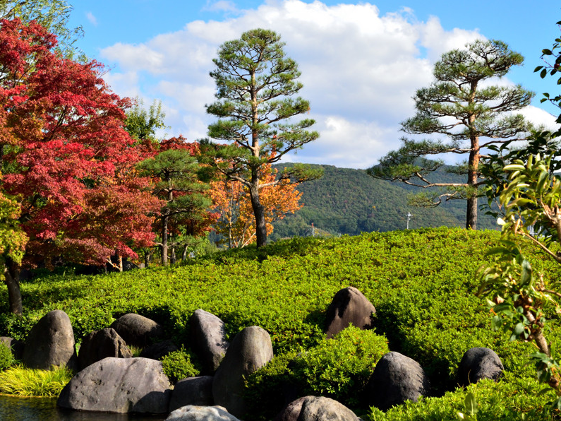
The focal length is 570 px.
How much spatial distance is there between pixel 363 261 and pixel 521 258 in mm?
11221

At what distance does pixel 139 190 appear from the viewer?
47.6 feet

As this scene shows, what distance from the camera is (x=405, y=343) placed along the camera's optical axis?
8.94 metres

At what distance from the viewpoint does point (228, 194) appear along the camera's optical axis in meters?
28.8

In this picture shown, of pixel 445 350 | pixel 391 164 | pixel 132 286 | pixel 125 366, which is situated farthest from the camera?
pixel 391 164

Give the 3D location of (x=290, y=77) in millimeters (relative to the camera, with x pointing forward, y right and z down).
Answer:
(18906, 327, -4423)

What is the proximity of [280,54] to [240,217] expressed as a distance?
1298 centimetres

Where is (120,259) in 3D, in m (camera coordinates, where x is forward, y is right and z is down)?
(21.19, -5.96, 1.82)

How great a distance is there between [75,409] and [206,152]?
387 inches

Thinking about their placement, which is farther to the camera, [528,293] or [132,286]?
[132,286]

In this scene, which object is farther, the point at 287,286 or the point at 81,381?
the point at 287,286

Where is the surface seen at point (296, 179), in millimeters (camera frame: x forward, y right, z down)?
(19260, 546, -1038)

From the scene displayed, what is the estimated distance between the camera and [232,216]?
32.5 m

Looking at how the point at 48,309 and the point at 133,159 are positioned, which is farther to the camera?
the point at 133,159

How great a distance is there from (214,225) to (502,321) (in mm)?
26781

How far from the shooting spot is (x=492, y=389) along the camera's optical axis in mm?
5840

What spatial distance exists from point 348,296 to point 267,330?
5.06 feet

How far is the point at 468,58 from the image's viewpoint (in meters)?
18.2

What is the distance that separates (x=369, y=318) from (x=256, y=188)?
32.1ft

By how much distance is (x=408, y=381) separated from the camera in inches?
286

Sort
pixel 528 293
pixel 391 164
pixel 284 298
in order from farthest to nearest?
pixel 391 164
pixel 284 298
pixel 528 293

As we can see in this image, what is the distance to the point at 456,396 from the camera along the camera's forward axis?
217 inches

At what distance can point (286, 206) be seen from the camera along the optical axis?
2987cm
